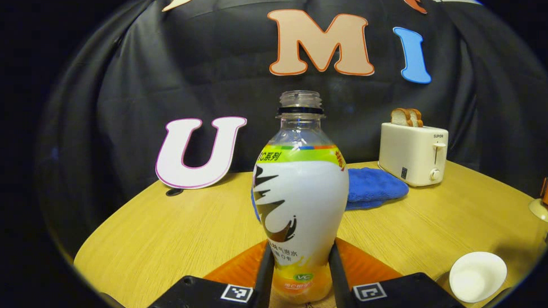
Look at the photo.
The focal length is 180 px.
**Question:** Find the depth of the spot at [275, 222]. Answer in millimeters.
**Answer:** The depth is 90 millimeters.

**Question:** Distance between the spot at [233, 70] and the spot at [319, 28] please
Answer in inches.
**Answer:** I get 12.5 inches.

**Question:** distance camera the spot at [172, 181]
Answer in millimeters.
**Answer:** It's about 441 millimeters away.

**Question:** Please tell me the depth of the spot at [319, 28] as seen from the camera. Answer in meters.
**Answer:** The camera is 0.442 meters from the spot at [319, 28].

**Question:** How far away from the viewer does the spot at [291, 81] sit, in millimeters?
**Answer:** Depth: 512 millimeters.

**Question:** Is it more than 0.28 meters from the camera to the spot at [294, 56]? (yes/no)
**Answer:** yes

